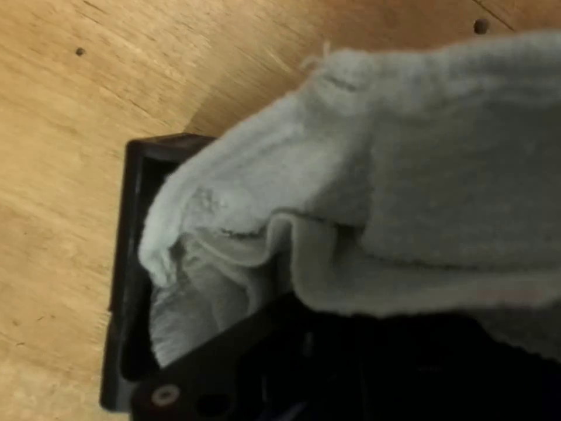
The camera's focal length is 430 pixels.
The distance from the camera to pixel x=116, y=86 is 9.2 inches.
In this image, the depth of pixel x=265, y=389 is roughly 4.1 inches.
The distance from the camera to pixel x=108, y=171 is 9.5 inches.
